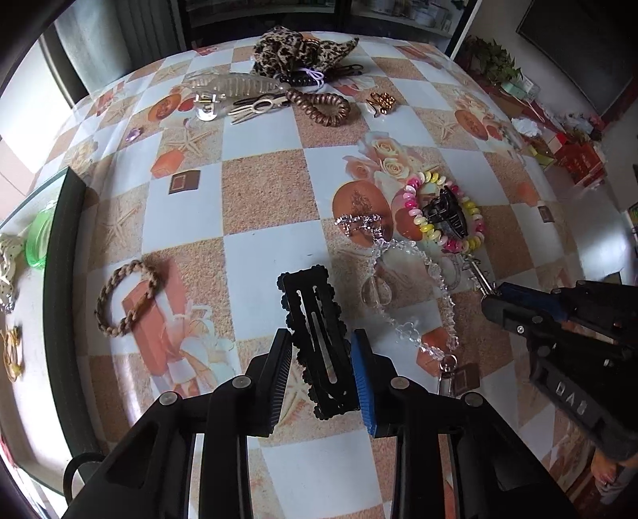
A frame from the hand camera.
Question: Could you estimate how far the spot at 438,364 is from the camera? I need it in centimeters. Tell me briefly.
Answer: In camera coordinates, the spot at 438,364 has a depth of 14 centimeters.

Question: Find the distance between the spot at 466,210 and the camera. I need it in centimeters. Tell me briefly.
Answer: Measured from the camera, the spot at 466,210 is 17 centimeters away.

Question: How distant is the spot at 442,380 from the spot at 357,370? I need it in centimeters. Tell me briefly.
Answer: The straight-line distance between the spot at 357,370 and the spot at 442,380 is 8 centimeters.

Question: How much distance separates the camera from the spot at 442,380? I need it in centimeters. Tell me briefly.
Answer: Along the camera's viewing axis, the spot at 442,380 is 13 centimeters out.

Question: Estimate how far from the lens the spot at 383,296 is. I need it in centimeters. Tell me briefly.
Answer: The distance from the camera to the spot at 383,296 is 15 centimeters.

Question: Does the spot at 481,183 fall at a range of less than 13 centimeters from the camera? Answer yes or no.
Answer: No.

